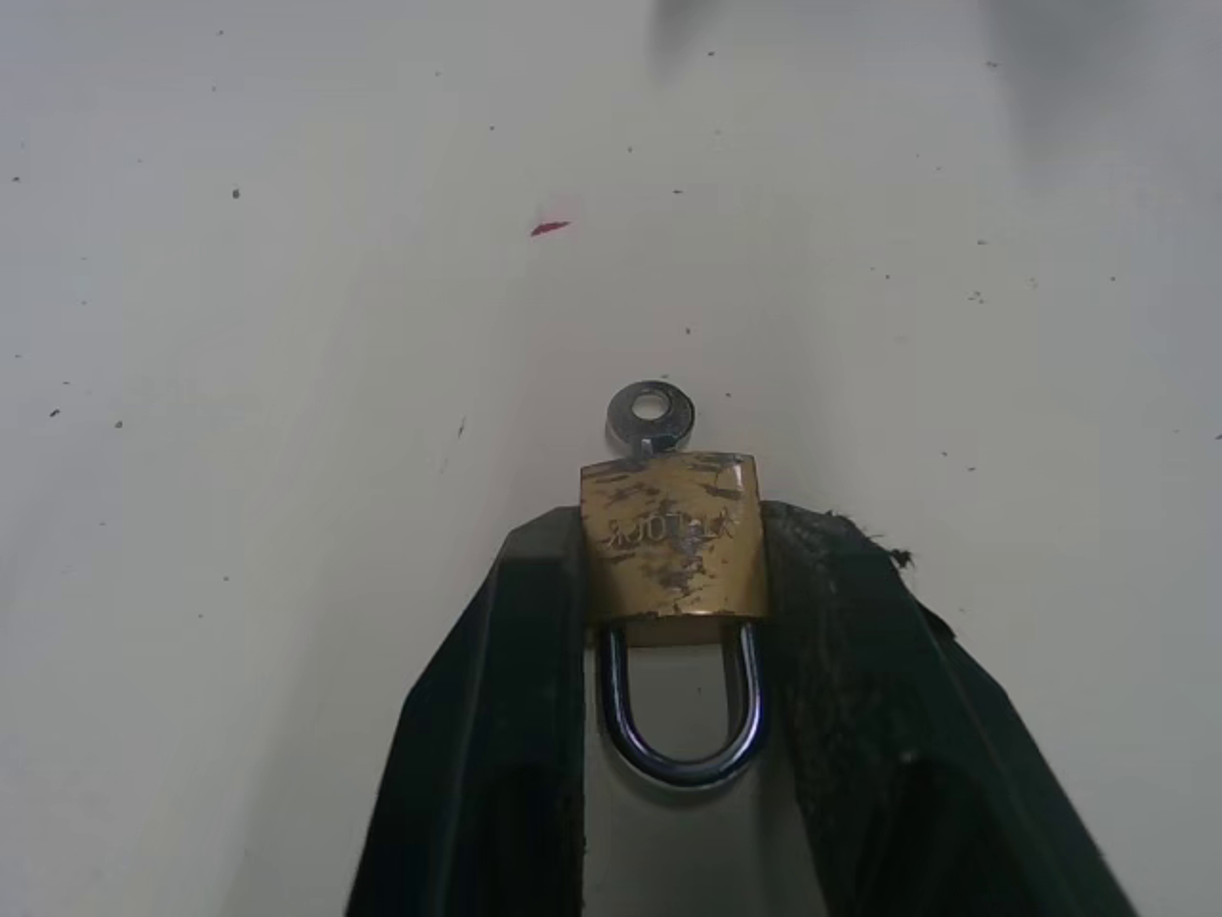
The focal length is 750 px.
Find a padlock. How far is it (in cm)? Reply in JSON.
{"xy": [673, 524], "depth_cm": 9.1}
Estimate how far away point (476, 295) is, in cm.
13.2
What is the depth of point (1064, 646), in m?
0.094
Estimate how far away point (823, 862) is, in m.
0.072
